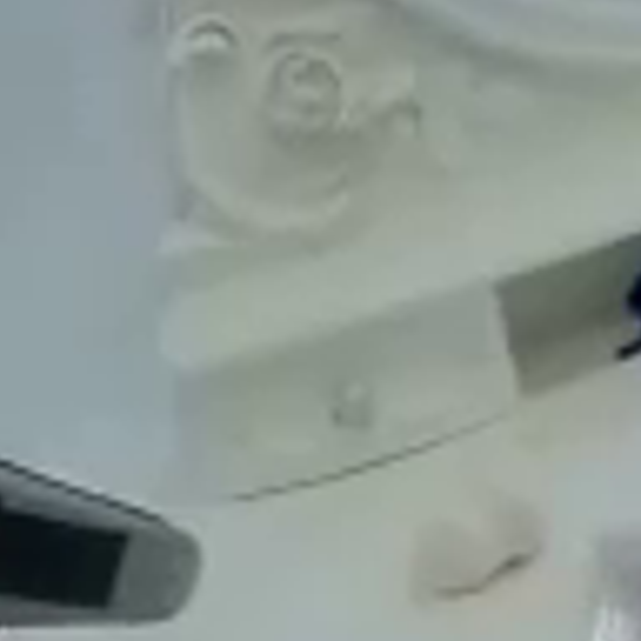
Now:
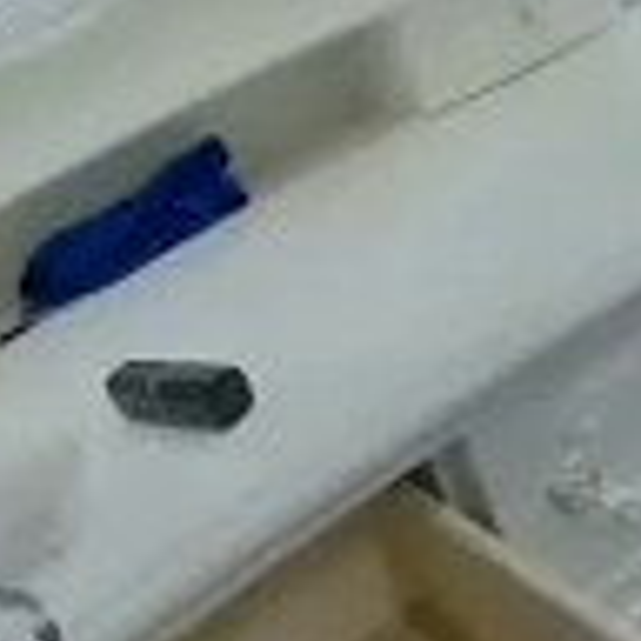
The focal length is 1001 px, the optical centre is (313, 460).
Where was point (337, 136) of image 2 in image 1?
out of view
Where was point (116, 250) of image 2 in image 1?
out of view
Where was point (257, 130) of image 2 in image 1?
out of view
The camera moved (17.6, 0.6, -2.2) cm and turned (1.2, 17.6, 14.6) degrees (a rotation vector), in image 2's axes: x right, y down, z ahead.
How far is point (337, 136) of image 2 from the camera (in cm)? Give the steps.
Same point in image 1: out of view, so can't triangulate
Depth ~ 70.9 cm
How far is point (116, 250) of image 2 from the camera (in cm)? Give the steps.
Same point in image 1: out of view, so can't triangulate
Depth ~ 63.3 cm
